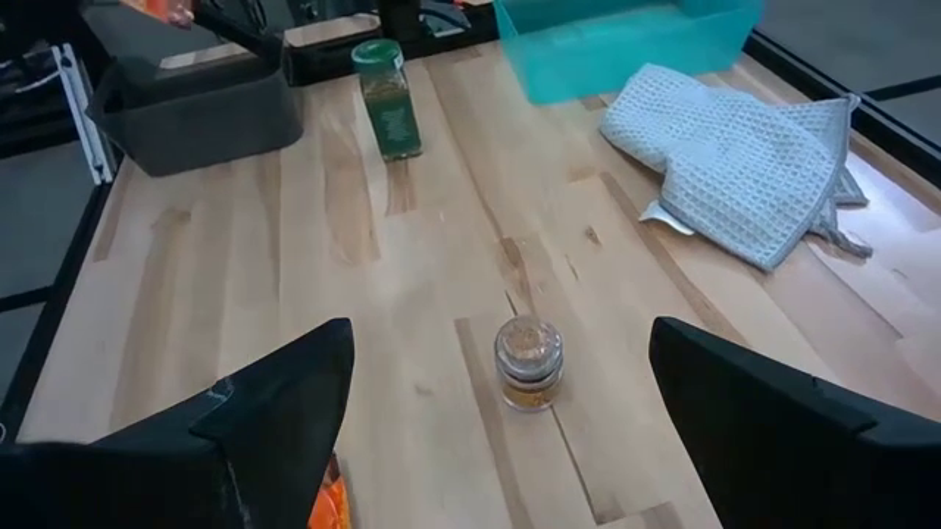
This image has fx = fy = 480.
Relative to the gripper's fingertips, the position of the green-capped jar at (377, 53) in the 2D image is higher.
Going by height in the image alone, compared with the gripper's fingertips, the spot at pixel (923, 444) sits lower.
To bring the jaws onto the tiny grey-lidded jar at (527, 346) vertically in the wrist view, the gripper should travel 83 millimetres down.
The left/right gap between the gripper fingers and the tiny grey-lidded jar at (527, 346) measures 21 millimetres to the right.
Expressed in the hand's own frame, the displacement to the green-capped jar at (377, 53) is 93 millimetres to the left, 81 millimetres up and 360 millimetres forward.
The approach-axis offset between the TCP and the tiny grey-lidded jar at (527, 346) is 139 millimetres.
